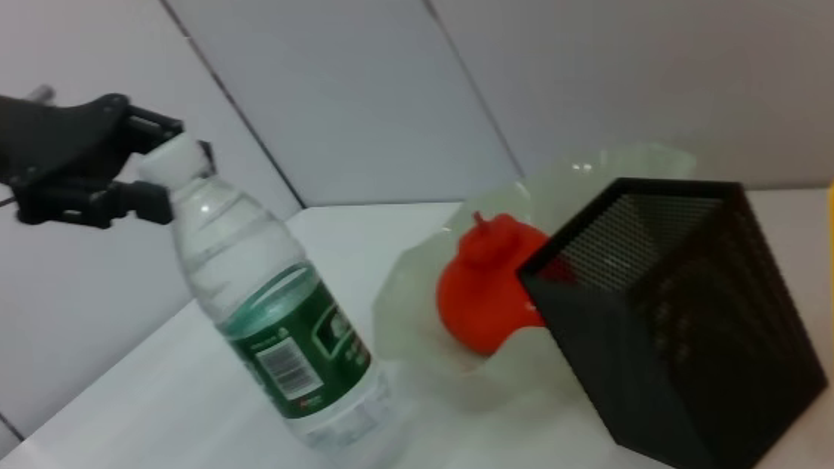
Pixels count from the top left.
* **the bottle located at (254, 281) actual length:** 23cm
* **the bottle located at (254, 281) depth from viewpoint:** 47cm
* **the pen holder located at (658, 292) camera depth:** 35cm
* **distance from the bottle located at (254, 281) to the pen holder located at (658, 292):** 21cm
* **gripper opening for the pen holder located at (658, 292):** 10cm
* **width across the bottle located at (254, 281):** 6cm
